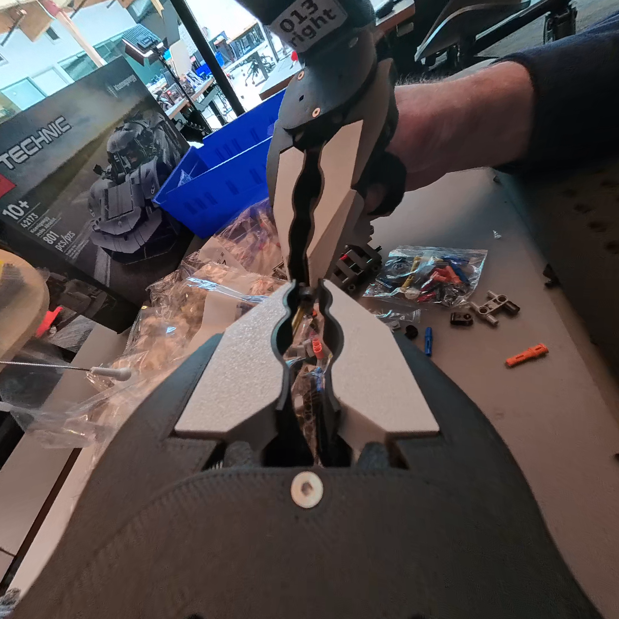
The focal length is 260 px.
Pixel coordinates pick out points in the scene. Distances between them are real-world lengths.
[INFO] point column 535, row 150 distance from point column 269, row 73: 599.2 cm.
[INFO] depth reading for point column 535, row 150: 20.7 cm.
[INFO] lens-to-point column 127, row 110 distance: 44.9 cm.
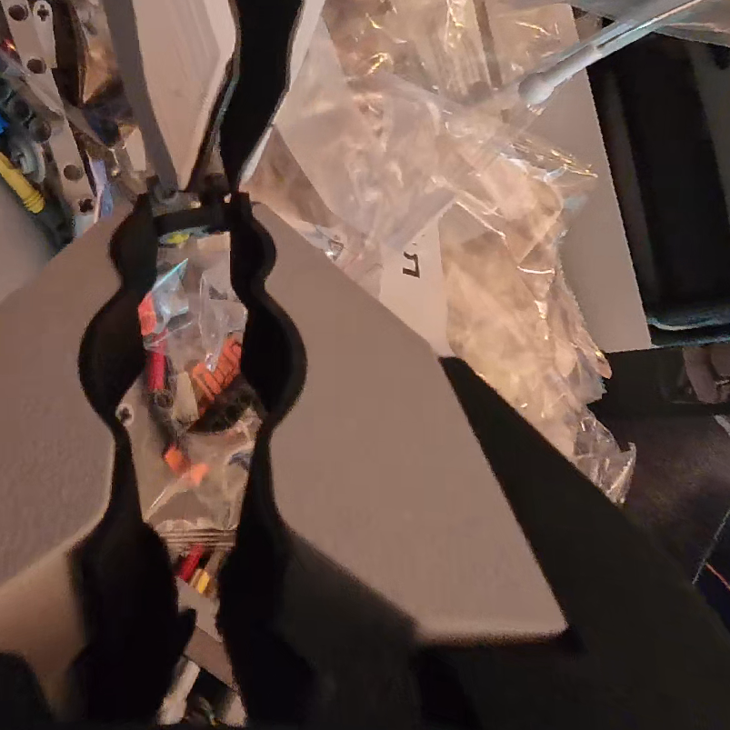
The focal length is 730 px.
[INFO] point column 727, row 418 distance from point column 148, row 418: 33.3 cm.
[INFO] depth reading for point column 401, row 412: 9.0 cm.
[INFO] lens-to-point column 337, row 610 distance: 7.2 cm.
